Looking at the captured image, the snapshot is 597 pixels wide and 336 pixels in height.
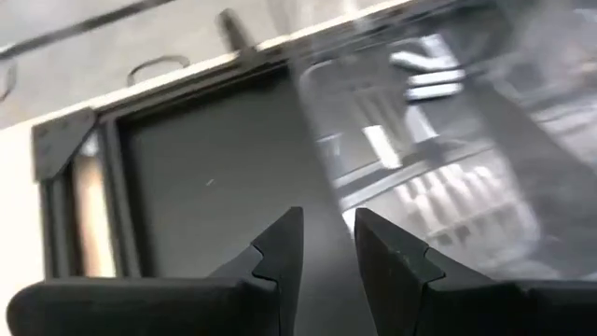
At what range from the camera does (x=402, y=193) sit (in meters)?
0.26

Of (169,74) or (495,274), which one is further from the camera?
(169,74)

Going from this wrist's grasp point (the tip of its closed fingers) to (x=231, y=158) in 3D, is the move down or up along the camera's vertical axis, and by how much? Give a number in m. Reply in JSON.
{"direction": "up", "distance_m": 0.031}

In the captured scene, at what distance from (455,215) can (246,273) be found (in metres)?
0.24

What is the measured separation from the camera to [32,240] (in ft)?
0.84

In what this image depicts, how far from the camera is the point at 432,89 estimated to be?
0.29m

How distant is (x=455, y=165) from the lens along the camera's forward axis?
0.27m

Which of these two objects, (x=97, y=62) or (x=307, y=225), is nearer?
(x=307, y=225)

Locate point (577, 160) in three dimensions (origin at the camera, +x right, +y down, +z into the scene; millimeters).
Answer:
(239, -9, 258)

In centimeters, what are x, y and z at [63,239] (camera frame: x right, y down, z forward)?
(-19.8, 5.7, 24.9)

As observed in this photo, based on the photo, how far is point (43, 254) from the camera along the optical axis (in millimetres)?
243

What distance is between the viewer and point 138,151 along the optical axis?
0.29m

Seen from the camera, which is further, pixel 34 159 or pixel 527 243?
pixel 34 159

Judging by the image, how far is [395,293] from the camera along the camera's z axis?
7.0cm

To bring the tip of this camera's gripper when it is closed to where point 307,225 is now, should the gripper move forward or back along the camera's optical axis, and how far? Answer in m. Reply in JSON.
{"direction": "forward", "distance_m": 0.148}

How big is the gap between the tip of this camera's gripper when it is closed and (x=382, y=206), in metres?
0.16

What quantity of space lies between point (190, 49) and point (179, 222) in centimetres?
133.3

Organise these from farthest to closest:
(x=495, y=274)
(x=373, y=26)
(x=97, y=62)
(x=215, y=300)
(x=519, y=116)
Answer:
(x=97, y=62)
(x=373, y=26)
(x=519, y=116)
(x=495, y=274)
(x=215, y=300)

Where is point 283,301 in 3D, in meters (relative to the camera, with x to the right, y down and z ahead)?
(-0.004, 0.028, 0.065)

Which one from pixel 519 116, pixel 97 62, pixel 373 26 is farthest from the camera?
pixel 97 62

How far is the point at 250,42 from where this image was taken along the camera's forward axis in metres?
0.29

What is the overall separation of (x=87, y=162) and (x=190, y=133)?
97mm

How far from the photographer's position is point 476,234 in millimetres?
242

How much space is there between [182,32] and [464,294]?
1.65 metres

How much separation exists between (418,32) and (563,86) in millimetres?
145

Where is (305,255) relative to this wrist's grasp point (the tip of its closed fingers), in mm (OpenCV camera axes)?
(-7, 51, 140)

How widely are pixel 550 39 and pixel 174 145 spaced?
389 mm
